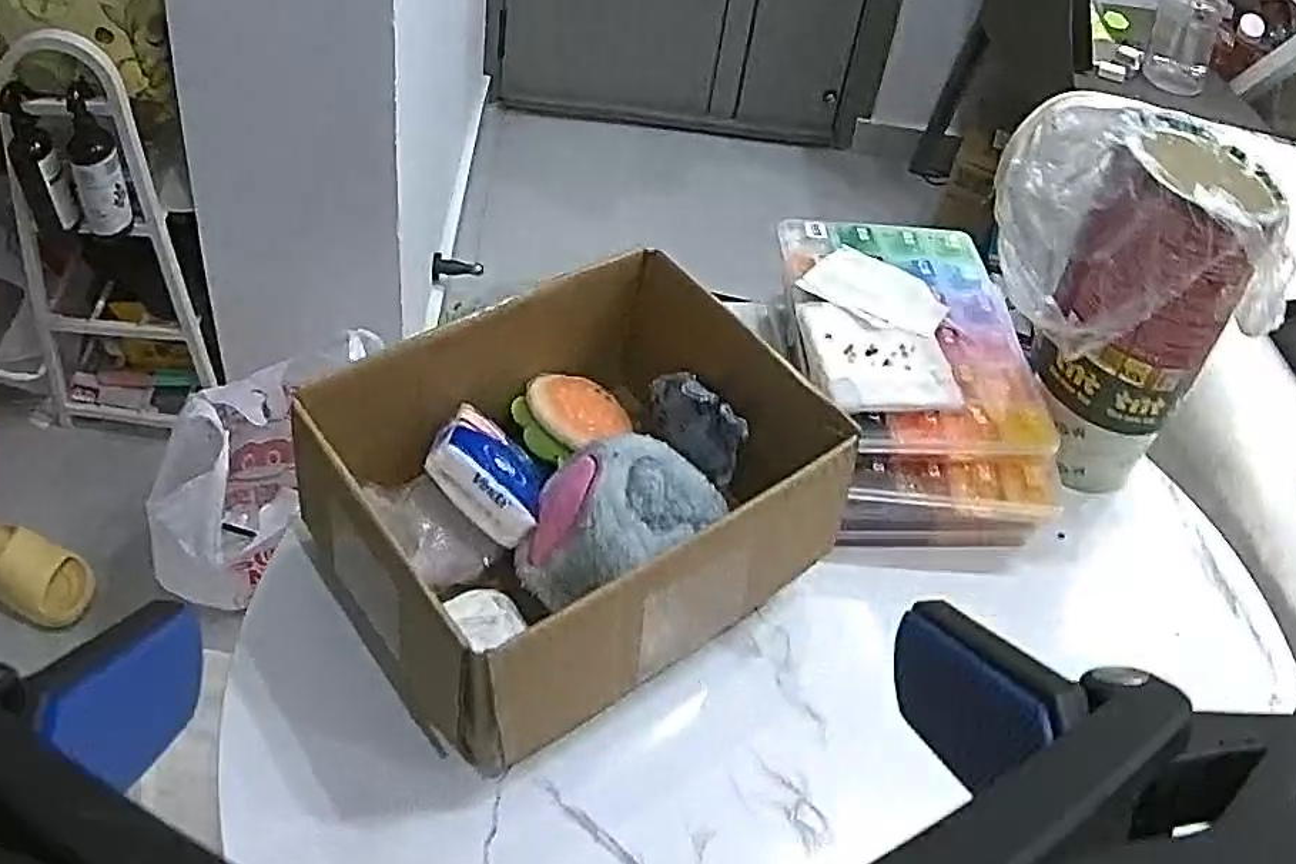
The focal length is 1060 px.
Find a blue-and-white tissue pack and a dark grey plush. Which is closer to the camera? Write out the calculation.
Blue-and-white tissue pack: pixel (486, 476), depth ≈ 44.8 cm
Dark grey plush: pixel (700, 419), depth ≈ 51.7 cm
Depths: 44.8 < 51.7
Answer: blue-and-white tissue pack
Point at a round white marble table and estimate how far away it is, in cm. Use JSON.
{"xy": [707, 804], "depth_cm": 42.8}
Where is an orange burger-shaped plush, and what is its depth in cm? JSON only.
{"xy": [572, 412], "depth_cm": 51.8}
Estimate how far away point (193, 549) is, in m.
1.06
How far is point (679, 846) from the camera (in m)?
0.41
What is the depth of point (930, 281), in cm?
60.4
